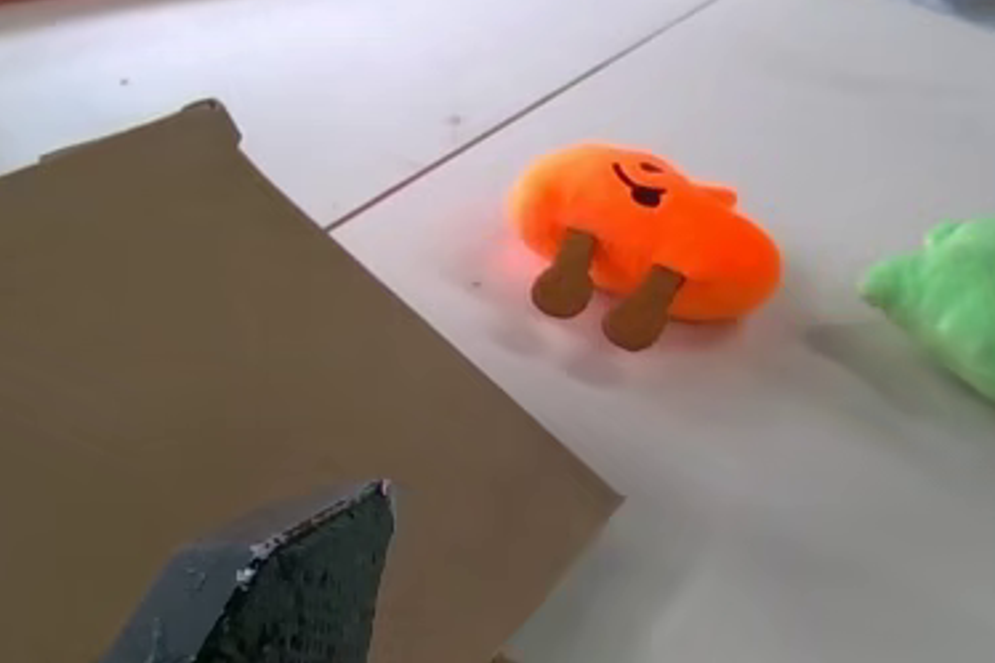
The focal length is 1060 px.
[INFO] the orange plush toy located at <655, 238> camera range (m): 0.339
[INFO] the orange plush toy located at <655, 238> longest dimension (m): 0.089
